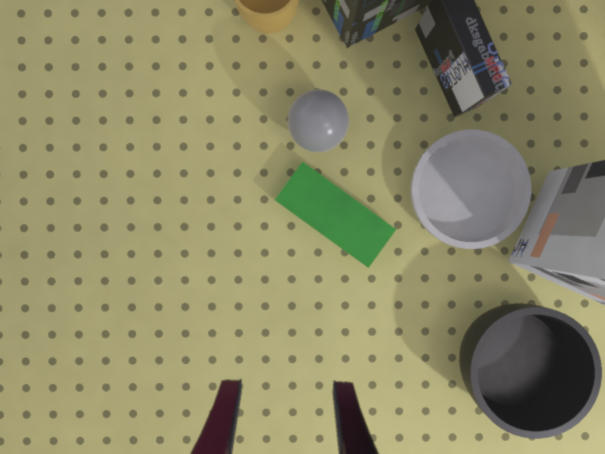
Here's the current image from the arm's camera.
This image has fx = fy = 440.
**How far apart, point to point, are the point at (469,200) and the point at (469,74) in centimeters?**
8.8 centimetres

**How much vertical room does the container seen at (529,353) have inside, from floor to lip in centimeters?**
3.2 centimetres

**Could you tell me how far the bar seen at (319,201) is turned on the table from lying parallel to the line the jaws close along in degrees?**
34°

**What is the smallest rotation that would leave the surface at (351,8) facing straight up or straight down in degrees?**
90°

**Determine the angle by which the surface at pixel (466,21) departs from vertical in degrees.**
90°

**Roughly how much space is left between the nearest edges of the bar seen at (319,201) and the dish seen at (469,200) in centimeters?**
1.7 centimetres

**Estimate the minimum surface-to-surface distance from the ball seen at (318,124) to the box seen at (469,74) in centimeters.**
7.2 centimetres

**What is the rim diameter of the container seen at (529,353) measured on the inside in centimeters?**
7.6 centimetres

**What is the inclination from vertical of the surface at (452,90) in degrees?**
0°

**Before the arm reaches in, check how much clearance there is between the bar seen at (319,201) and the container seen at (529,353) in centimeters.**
8.1 centimetres

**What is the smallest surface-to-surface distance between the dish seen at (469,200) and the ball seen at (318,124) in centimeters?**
5.4 centimetres

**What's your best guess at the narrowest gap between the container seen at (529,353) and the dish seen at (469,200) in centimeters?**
4.2 centimetres

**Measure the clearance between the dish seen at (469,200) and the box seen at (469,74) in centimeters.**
1.2 centimetres

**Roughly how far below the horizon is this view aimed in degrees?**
90°

